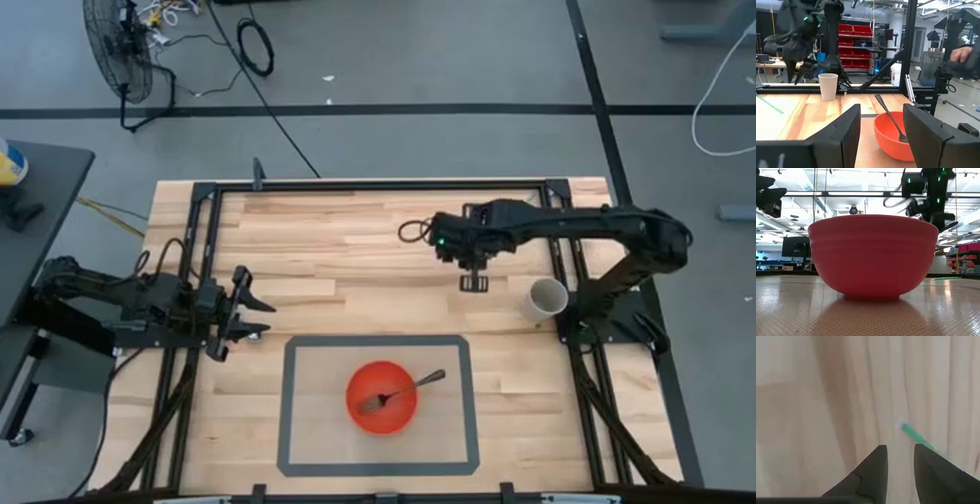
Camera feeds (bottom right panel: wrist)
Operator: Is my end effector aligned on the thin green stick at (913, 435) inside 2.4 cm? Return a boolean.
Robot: false
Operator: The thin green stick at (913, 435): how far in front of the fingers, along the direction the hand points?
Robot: 0.129 m
